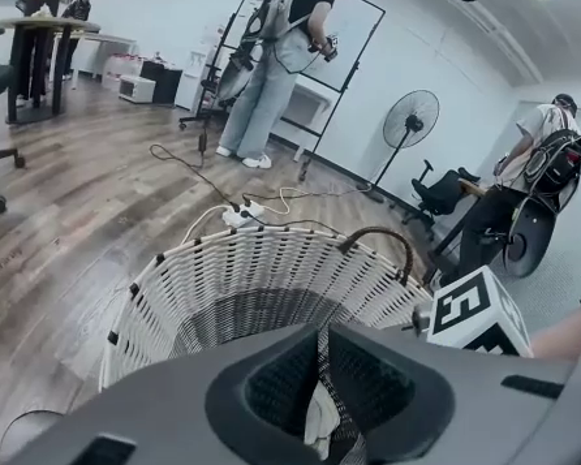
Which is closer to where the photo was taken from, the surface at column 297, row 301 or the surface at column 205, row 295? the surface at column 205, row 295
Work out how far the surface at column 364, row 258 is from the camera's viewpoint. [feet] about 1.0ft
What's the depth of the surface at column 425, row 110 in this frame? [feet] about 5.8ft
